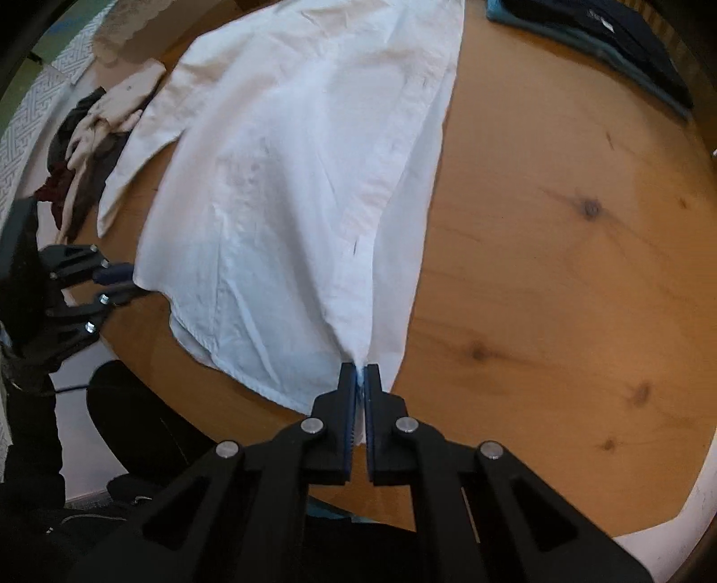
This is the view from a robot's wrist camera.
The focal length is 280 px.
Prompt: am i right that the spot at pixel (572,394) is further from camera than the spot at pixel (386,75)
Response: No

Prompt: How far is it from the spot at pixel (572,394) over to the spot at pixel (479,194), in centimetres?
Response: About 12.5 centimetres

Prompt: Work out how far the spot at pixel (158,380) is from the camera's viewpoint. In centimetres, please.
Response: About 19.5 centimetres

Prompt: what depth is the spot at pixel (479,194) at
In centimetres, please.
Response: About 13.9 centimetres

